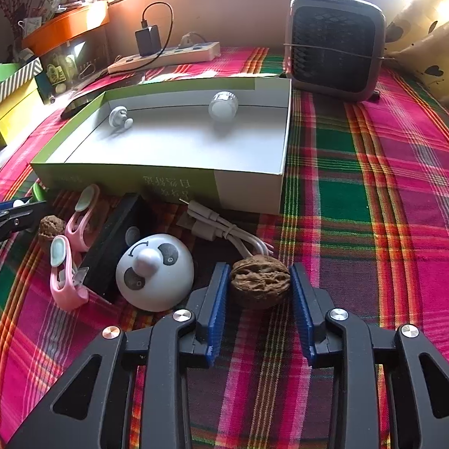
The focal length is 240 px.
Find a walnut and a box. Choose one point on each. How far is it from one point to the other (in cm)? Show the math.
Walnut: at (259, 279), depth: about 10.6 cm
Box: at (173, 154), depth: about 19.4 cm
Offset across the image: about 10.8 cm
Depth offset = 19.4 - 10.6 = 8.8 cm
Distance = sqrt(offset across the image^2 + depth offset^2) = sqrt(10.8^2 + 8.8^2) = 13.9 cm
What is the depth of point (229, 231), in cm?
13.7
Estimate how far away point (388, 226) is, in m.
0.146
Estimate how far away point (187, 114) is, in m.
0.238
